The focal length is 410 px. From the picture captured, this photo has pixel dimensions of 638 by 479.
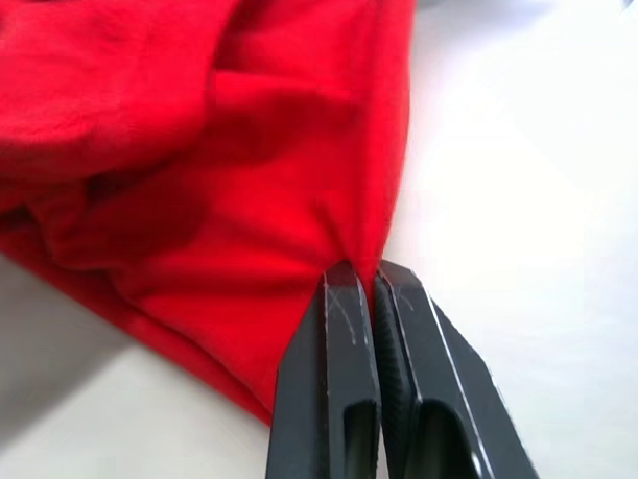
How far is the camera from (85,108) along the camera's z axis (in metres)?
0.102

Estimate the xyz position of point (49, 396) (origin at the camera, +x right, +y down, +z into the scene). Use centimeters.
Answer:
(-7.2, 4.2, 10.7)

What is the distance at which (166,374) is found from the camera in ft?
0.357

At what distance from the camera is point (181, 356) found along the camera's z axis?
10.4 cm

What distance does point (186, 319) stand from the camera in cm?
10.5

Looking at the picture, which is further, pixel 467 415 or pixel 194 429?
pixel 194 429

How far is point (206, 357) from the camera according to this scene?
0.103m

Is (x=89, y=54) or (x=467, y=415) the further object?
(x=89, y=54)

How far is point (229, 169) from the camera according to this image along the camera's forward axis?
12.0cm

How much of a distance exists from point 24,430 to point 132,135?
81 mm

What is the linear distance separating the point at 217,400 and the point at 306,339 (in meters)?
0.050

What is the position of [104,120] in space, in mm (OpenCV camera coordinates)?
(-53, -30, 101)

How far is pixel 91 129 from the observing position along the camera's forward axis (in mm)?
99

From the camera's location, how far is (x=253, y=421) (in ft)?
0.330

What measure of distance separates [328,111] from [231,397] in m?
0.083

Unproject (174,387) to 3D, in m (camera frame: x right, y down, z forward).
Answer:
(-0.038, 0.039, 0.107)

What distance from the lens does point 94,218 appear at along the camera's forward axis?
0.114m

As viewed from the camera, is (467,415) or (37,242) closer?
(467,415)

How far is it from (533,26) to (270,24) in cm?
14.8

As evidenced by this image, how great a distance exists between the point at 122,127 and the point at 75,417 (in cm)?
7.6
